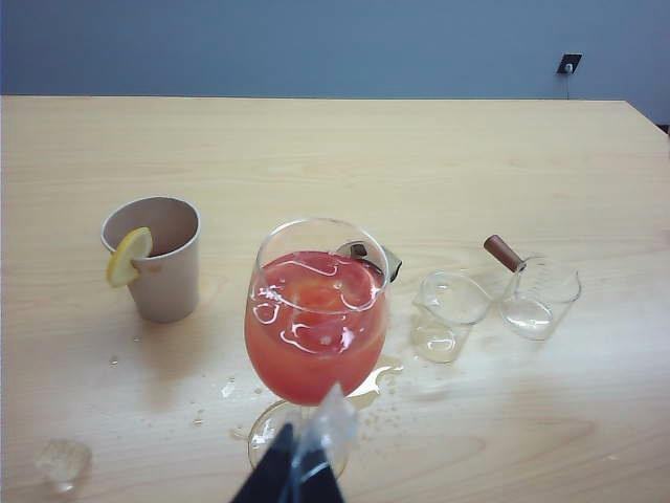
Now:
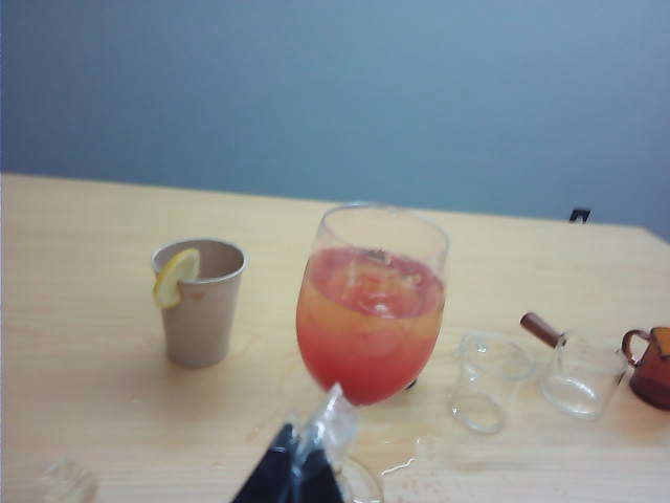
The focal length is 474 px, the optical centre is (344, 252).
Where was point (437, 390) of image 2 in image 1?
[400, 321]
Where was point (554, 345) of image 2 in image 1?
[513, 270]
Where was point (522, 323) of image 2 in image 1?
[485, 246]
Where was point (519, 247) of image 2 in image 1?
[495, 139]
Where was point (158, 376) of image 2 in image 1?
[133, 335]
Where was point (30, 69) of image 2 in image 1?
out of view
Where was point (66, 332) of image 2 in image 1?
[35, 294]
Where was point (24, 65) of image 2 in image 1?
out of view
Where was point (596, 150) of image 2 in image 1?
out of view
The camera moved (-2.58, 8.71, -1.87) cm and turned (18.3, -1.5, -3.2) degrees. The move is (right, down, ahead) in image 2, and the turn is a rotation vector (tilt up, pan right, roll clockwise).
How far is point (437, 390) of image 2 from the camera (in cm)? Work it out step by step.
Match in image 1: (400, 321)
Lens distortion: small
Corrected for the turn = (400, 321) rotated by (-18.3, 1.5, 3.2) degrees = (411, 494)
Parallax in y = 494 − 390 = 104 px
Pixels from centre = 494 − 252 = 242 px
Depth = (focal length × move down − pixels from centre × move ahead) / parallax = (474 × 8.71 − 242 × (-1.87)) / 104 = (4128.54 − (-452.54)) / 104 = 4581.08 / 104 = 44.0 cm
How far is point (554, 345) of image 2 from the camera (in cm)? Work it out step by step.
Match in image 1: (513, 270)
Lens distortion: small
Corrected for the turn = (513, 270) rotated by (-18.3, 1.5, 3.2) degrees = (534, 441)
Parallax in y = 441 − 345 = 96 px
Pixels from centre = 441 − 252 = 189 px
Depth = (focal length × move down − pixels from centre × move ahead) / parallax = (474 × 8.71 − 189 × (-1.87)) / 96 = (4128.54 − (-353.43)) / 96 = 4481.97 / 96 = 46.7 cm
